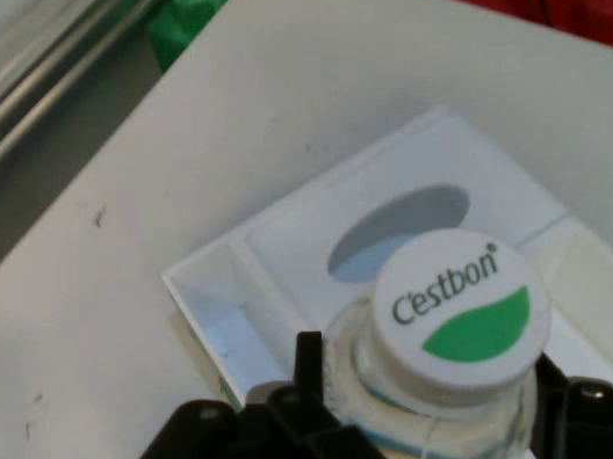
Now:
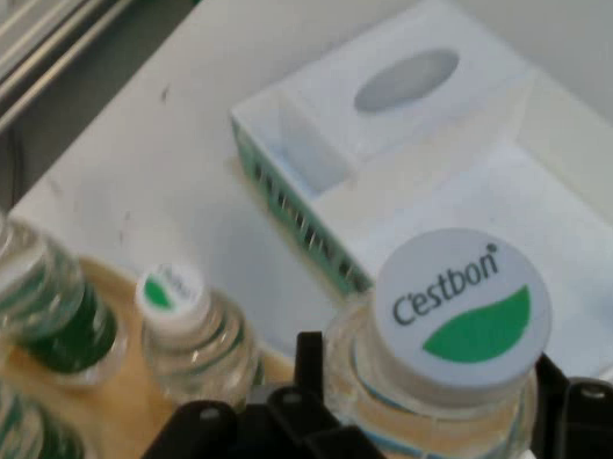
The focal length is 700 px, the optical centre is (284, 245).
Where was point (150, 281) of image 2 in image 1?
out of view
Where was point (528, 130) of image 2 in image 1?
[566, 285]
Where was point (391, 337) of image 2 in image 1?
moved
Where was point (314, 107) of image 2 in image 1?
[274, 271]
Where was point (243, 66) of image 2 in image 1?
[198, 181]
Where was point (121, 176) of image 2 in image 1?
[36, 336]
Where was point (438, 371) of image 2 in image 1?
moved
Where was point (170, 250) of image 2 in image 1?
[91, 449]
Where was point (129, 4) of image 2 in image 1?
[75, 87]
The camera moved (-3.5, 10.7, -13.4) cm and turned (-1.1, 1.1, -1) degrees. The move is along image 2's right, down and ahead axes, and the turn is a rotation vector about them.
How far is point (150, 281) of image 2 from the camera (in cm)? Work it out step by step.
Same point in image 1: out of view, so can't triangulate
Estimated depth ≈ 31.8 cm
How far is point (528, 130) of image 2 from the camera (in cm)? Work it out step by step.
Same point in image 1: (566, 285)
Lens distortion: small
Without the rotation = (566, 285) rotated by (1.1, -1.1, 1) degrees = (550, 276)
Parallax in y = 276 - 130 = 146 px
Pixels from centre = 276 - 245 = 31 px
Depth = (focal length · move down - pixels from centre · move ahead) / parallax = (700 · 10.7 - 31 · (-13.4)) / 146 = (7490 - (-415.4)) / 146 = 7905.4 / 146 = 54.1 cm
